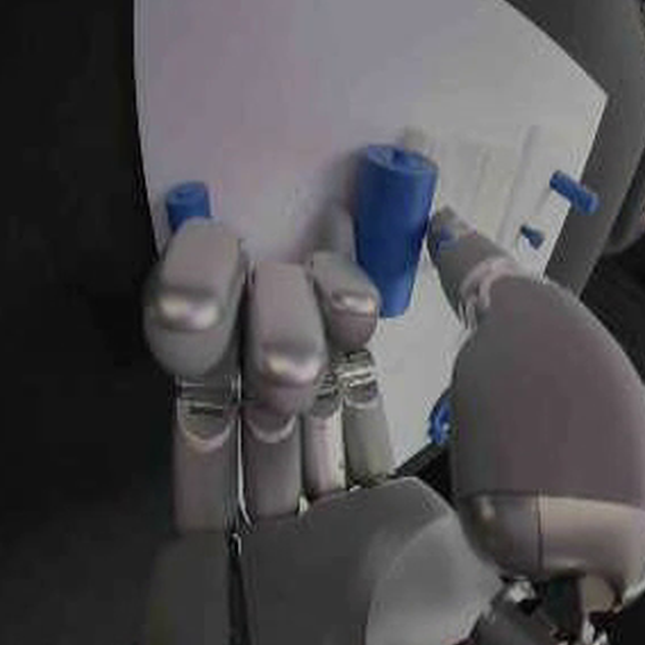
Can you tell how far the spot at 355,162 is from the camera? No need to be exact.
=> ~123 millimeters
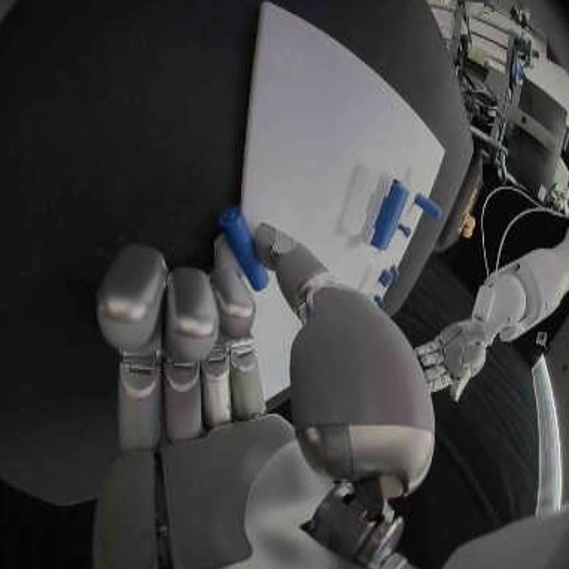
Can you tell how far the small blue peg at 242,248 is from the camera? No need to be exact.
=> ~120 millimeters
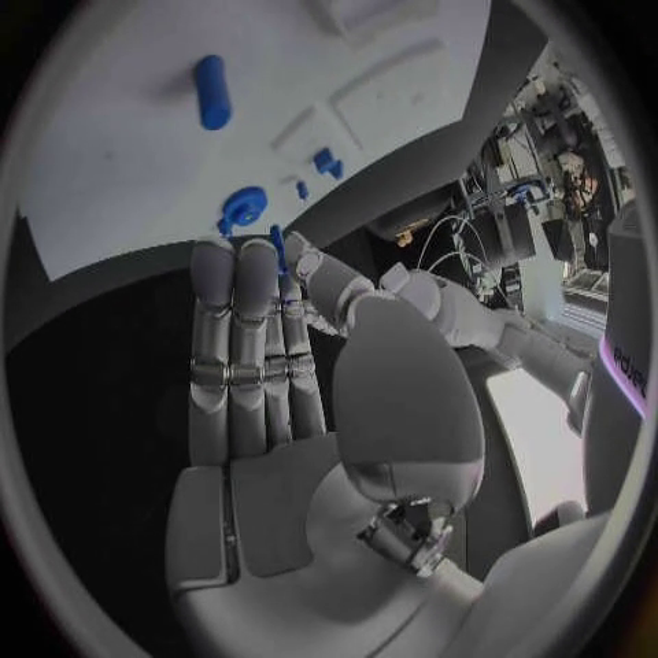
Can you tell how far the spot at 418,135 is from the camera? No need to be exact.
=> ~192 millimeters
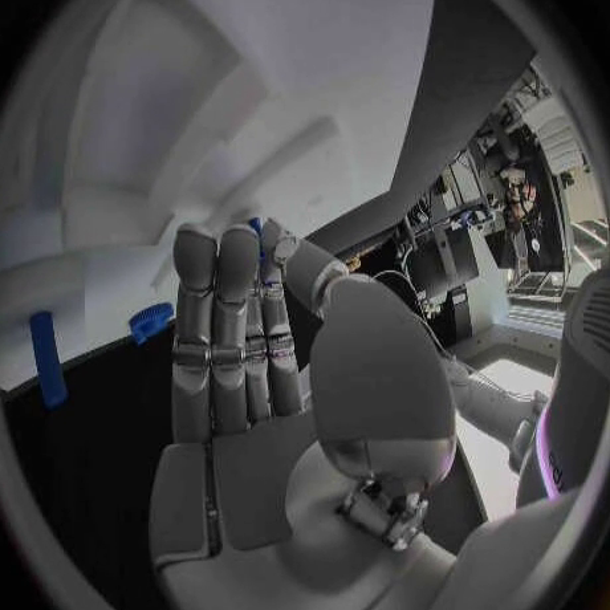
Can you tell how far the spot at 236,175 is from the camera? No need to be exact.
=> ~76 millimeters
